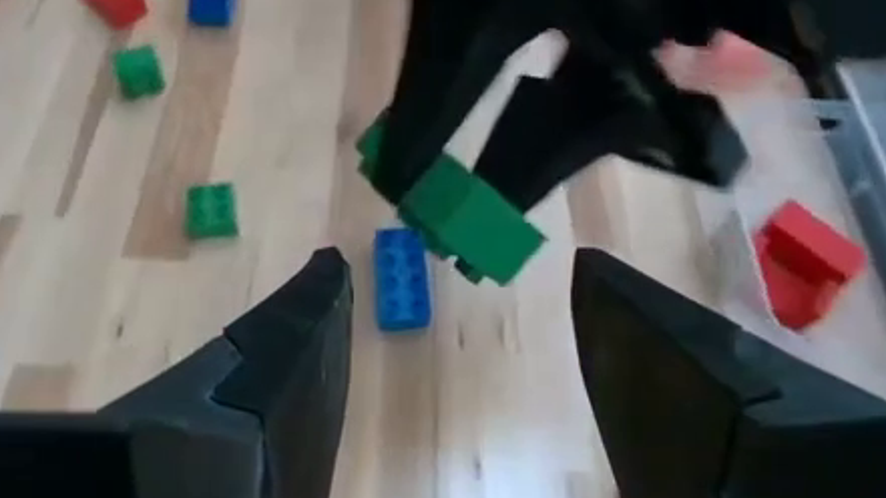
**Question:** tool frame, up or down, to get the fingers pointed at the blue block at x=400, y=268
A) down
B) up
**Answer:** A)

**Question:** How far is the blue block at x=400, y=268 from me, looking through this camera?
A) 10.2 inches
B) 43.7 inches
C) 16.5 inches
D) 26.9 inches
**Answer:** C)

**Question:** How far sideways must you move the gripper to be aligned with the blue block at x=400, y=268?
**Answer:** Left: 0.3 inches.

